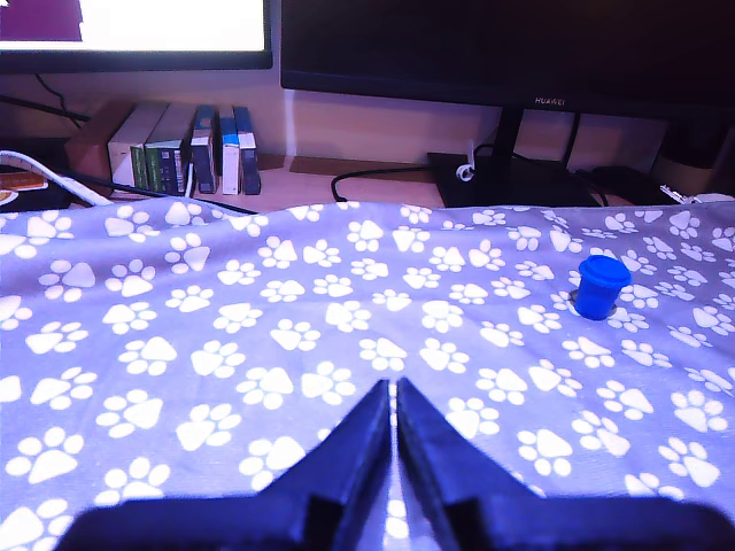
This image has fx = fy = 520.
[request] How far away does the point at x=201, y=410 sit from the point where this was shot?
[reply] 11 inches
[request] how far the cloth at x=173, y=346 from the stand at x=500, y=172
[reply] 17 inches
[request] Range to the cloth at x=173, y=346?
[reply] 12 inches
